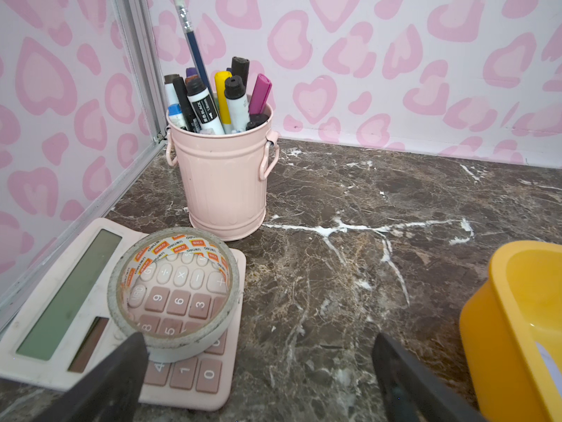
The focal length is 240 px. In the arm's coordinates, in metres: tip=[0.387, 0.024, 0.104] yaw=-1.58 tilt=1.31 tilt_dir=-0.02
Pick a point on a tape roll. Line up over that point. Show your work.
Tape roll: at (176, 347)
Spot straight below the gripper: (254, 404)
Offset right in the image ≈ -0.048 m
Offset up in the image ≈ 0.018 m
Image right, in the arm's axes = (cos(yaw), sin(yaw)) = (cos(-1.58), sin(-1.58)) = (-0.009, -1.000)
Image up, in the arm's axes = (-sin(yaw), cos(yaw)) = (1.000, -0.009)
Move = offset right × image right + offset up × image up = -0.048 × (-0.009, -1.000) + 0.018 × (1.000, -0.009) = (0.018, 0.048) m
Target = tip + move = (0.387, 0.024) + (0.018, 0.048) = (0.405, 0.072) m
Length of the move = √(0.018² + 0.048²) = 0.051 m
Lined up to begin with (within 0.02 m)? 0.051 ≥ 0.02, so no
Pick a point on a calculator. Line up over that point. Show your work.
Calculator: at (171, 299)
Spot straight below the gripper: (254, 404)
Offset right in the image ≈ -0.067 m
Offset up in the image ≈ 0.058 m
Image right, in the arm's axes = (cos(yaw), sin(yaw)) = (cos(-1.58), sin(-1.58)) = (-0.009, -1.000)
Image up, in the arm's axes = (-sin(yaw), cos(yaw)) = (1.000, -0.009)
Move = offset right × image right + offset up × image up = -0.067 × (-0.009, -1.000) + 0.058 × (1.000, -0.009) = (0.059, 0.066) m
Target = tip + move = (0.387, 0.024) + (0.059, 0.066) = (0.446, 0.090) m
Length of the move = √(0.059² + 0.066²) = 0.089 m
Lined up to begin with (within 0.02 m)? 0.089 ≥ 0.02, so no
